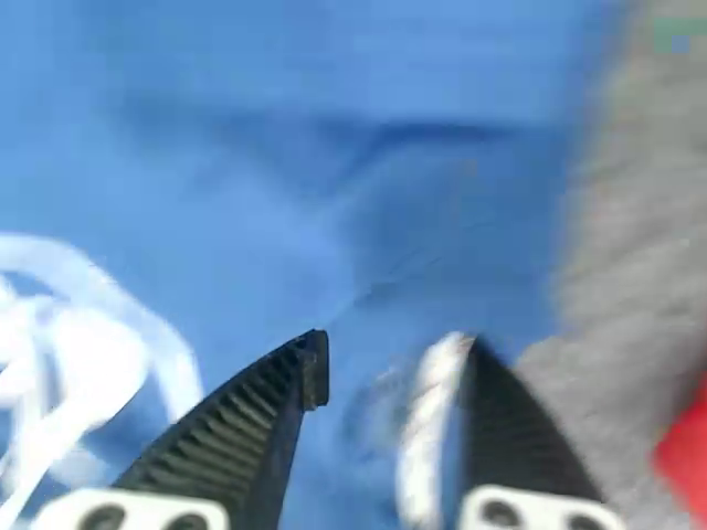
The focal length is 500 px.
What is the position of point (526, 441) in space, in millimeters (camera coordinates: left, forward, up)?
(-29, 91, -32)

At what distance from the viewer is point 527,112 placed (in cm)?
12.0

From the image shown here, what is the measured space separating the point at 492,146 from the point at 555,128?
0.01 metres

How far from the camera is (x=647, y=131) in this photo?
120 millimetres

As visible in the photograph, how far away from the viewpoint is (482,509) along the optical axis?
0.07 m

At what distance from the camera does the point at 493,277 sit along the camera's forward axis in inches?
5.40

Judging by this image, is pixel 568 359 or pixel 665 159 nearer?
pixel 665 159

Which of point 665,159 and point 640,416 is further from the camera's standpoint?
point 640,416

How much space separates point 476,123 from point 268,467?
0.09 metres

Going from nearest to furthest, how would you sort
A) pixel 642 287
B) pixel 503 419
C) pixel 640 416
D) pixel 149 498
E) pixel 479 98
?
pixel 149 498, pixel 503 419, pixel 479 98, pixel 642 287, pixel 640 416

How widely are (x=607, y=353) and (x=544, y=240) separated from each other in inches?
1.76

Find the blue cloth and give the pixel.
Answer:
(277, 166)

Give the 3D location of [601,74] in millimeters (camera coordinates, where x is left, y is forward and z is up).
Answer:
(-54, 115, 44)

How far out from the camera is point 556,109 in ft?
0.39

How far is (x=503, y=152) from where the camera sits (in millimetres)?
126

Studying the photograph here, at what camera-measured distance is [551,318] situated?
146 mm

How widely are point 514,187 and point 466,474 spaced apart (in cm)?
7.5

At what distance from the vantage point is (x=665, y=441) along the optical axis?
0.496 ft
